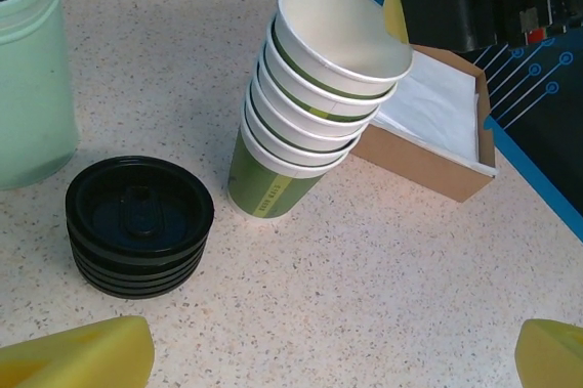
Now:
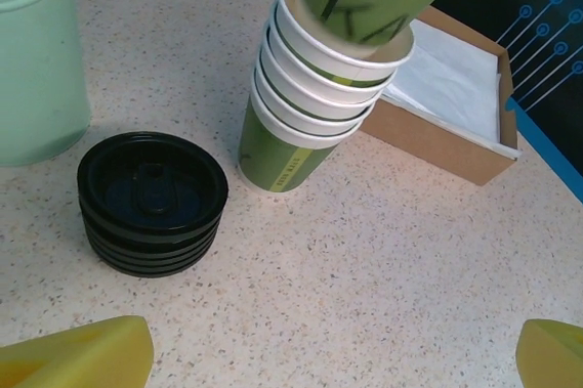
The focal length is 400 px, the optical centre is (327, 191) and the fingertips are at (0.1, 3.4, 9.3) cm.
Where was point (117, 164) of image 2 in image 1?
[105, 187]
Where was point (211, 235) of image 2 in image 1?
[198, 256]
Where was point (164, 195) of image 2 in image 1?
[151, 217]
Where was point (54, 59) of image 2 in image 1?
[44, 87]
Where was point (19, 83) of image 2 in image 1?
[9, 110]
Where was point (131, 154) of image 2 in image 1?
[118, 177]
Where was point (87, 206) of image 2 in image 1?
[74, 229]
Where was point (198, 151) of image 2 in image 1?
[184, 173]
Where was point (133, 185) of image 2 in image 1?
[120, 208]
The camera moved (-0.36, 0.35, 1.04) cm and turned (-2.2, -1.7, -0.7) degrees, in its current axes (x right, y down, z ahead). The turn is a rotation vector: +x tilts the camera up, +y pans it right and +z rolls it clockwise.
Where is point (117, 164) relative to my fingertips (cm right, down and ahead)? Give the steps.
Same point in image 1: (105, 187)
Lens distortion: small
Without the rotation = (105, 187) rotated by (2.2, 1.7, 0.7) degrees = (120, 169)
Shift in y = 169 - 164 = 5 px, too small to triangulate
Depth ≈ 26.1 cm
Right of the camera ≈ -13.9 cm
Down from the camera ≈ -1.8 cm
Offset = (right, down, depth) - fingertips = (-13.9, -1.8, 26.1) - (0.1, 3.4, 9.3) = (-14.0, -5.2, 16.8) cm
Between the fingers? no
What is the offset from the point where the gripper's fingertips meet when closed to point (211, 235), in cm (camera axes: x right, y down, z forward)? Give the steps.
Same point in image 1: (198, 256)
Lens distortion: small
Without the rotation = (198, 256) rotated by (2.2, 1.7, 0.7) degrees = (211, 238)
Shift in y = 238 - 235 = 3 px, too small to triangulate
Depth ≈ 27.4 cm
Right of the camera = (x - centre x) · depth / focal length = (211 - 327) · 27.4 / 400 = -7.9 cm
Down from the camera = (y - centre y) · depth / focal length = (235 - 191) · 27.4 / 400 = 3.0 cm
Offset = (right, down, depth) - fingertips = (-7.9, 3.0, 27.4) - (0.1, 3.4, 9.3) = (-8.0, -0.4, 18.1) cm
Between the fingers? no
